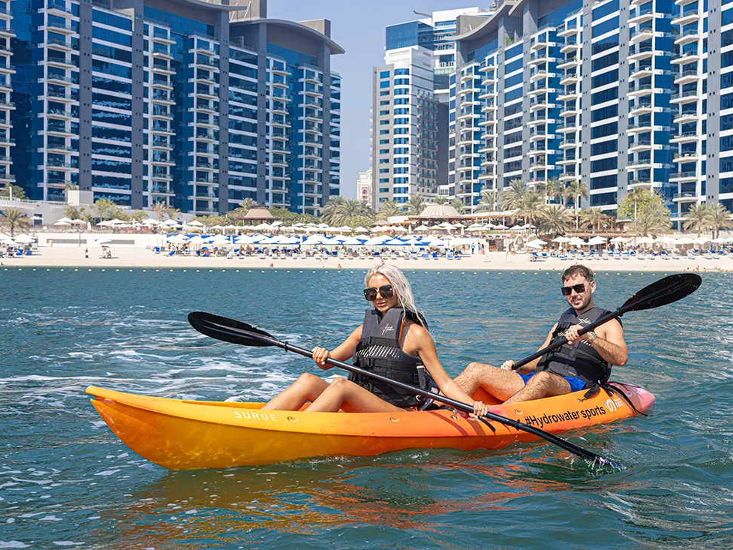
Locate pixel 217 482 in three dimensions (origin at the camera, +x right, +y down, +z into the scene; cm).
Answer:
(-133, 186, 725)

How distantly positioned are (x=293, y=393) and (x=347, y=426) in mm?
592

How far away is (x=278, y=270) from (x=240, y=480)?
50.9 m

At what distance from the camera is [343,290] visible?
38.0 m

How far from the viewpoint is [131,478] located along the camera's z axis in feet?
24.7

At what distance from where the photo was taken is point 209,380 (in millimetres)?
13198

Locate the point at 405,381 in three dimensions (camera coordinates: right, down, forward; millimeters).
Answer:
(360, 984, 7451)

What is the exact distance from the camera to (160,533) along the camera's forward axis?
20.1ft

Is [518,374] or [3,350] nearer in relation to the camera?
[518,374]

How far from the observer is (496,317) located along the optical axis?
77.7ft

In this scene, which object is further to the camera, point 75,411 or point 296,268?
point 296,268

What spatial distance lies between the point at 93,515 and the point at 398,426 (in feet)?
8.99

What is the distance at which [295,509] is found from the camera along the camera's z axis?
6.70 metres

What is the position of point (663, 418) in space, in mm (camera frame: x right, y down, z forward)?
(3718, 1794, 10076)

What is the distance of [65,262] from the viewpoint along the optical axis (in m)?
58.8

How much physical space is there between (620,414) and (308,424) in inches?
158

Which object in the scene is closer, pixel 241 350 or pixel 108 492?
pixel 108 492

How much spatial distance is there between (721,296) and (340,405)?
29.8 m

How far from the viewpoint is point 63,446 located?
8679 millimetres

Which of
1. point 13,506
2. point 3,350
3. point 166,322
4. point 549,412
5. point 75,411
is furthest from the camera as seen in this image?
point 166,322

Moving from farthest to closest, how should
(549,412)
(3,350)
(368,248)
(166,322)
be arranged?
(368,248)
(166,322)
(3,350)
(549,412)

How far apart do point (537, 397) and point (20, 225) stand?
75.2 meters

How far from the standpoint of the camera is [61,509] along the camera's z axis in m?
6.71
